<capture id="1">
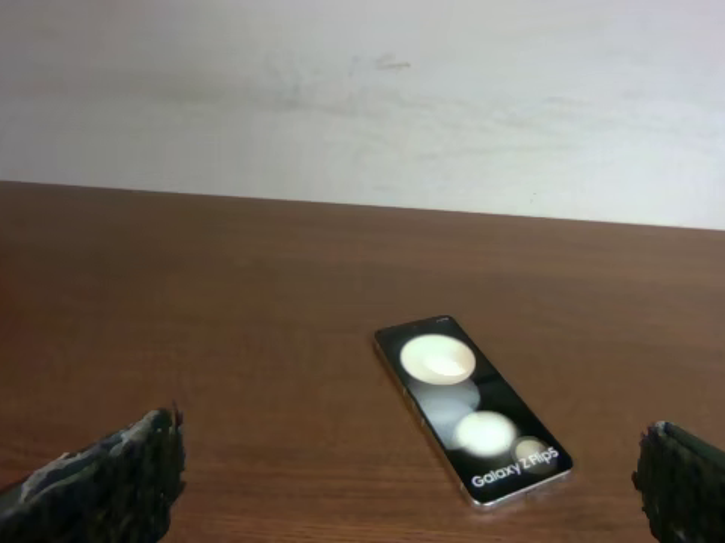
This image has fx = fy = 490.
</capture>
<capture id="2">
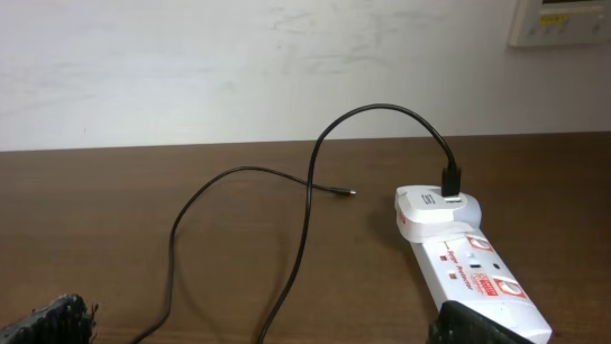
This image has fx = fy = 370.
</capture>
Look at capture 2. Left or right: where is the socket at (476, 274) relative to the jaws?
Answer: right
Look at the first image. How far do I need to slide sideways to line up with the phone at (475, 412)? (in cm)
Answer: right by 3.7 centimeters
